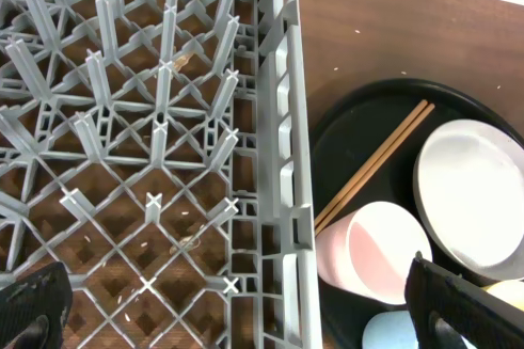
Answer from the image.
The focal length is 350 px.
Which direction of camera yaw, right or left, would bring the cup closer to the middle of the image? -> Right
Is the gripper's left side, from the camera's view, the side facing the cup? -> No
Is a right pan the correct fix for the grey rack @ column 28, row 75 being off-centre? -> No
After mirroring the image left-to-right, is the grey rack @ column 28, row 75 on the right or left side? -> Right
